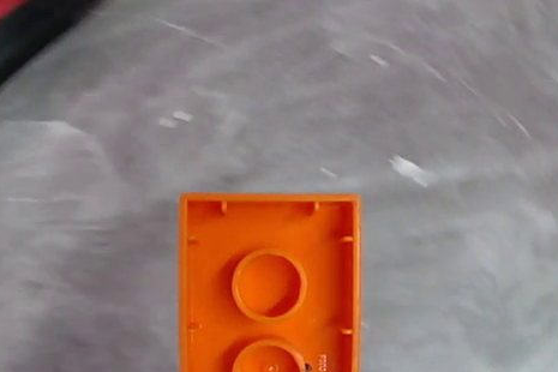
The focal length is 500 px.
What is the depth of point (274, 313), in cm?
8.1
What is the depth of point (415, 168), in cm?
25.1
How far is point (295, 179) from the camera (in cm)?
24.6
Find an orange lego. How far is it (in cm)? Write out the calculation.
Position in the image: (269, 265)
Endpoints: (180, 363), (357, 363)
Size in pixels = 357 - 180 = 177 px
Physical size ≈ 2.9 cm
Depth = focal length * physical size / size in pixels = 500 * 2.9 / 177 = 8.2 cm
